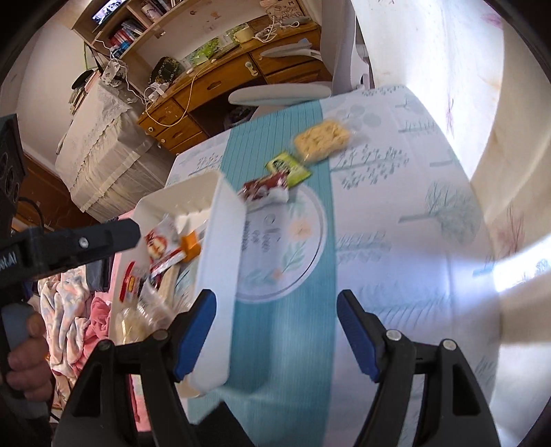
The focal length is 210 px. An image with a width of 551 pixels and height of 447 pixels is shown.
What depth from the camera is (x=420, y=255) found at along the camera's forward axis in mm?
216

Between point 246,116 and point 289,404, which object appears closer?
point 289,404

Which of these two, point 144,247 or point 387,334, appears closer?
point 387,334

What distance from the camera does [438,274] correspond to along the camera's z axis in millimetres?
197

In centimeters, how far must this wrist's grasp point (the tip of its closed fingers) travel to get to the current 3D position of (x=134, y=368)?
9.4

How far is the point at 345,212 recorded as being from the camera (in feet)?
0.920

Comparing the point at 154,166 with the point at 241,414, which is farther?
the point at 154,166

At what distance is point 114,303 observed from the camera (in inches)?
12.09

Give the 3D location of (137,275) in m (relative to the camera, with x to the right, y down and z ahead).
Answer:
(-0.268, 0.074, 0.339)

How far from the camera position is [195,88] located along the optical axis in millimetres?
858

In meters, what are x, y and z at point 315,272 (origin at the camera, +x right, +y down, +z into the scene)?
(0.051, 0.045, 0.267)

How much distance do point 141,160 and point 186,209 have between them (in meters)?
1.205

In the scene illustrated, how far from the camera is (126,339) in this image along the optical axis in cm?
20.2

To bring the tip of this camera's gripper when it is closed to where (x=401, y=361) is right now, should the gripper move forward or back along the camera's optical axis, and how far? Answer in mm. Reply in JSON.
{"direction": "back", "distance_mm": 73}

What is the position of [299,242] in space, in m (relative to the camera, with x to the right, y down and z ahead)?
(0.032, 0.008, 0.292)

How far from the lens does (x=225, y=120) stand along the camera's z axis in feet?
4.501

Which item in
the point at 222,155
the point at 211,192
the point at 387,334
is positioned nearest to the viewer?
the point at 387,334

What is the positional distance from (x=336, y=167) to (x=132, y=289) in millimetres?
429

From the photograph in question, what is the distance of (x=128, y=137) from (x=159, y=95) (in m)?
0.351

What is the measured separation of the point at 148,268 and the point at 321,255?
12.73 inches

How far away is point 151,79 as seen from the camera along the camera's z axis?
95.8 cm

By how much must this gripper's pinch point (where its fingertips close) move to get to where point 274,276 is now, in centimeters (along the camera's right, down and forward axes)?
(-0.4, 1.8, 15.9)

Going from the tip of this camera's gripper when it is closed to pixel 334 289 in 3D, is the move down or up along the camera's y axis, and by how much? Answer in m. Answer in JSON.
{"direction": "down", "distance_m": 0.029}

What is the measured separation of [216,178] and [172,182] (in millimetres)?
294

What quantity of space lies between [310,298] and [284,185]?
0.172 meters

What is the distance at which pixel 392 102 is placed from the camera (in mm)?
315

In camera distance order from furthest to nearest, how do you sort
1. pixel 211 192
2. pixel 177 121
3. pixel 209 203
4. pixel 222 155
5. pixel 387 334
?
pixel 177 121, pixel 222 155, pixel 209 203, pixel 211 192, pixel 387 334
